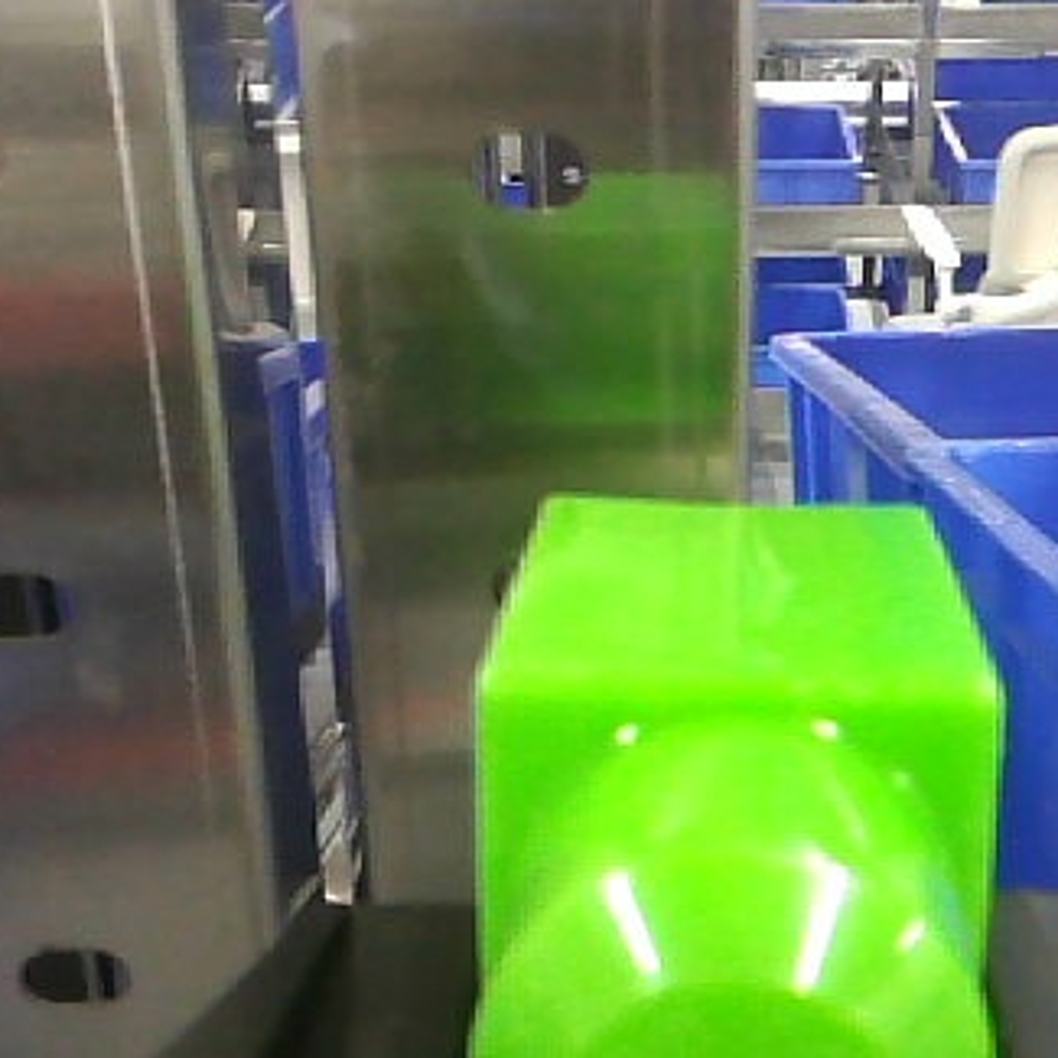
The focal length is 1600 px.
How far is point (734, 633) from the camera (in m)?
0.10
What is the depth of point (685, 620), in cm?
10.5
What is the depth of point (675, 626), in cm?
10.4
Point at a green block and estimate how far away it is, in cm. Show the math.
Position in the image: (734, 782)
Opposite edges: (478, 946), (986, 955)
Span in pixels = sqrt((986 - 478)^2 + (955 - 946)^2) = 508 px
True span ≈ 2.9 cm
Depth = focal length * true span / span in pixels = 1600 * 2.9 / 508 = 9.1 cm
